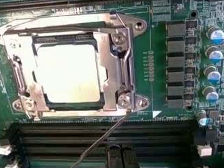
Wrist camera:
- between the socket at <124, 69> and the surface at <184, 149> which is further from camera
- The surface at <184, 149> sits farther back.
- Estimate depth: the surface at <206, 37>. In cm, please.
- I'd say 16.5 centimetres.
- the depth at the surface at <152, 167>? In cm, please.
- I'd estimate 22.2 centimetres.
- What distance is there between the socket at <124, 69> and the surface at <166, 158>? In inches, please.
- Straight line: 3.3 inches.
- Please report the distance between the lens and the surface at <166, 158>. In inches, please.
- 8.3 inches or so.
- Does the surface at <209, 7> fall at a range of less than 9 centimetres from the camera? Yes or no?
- no
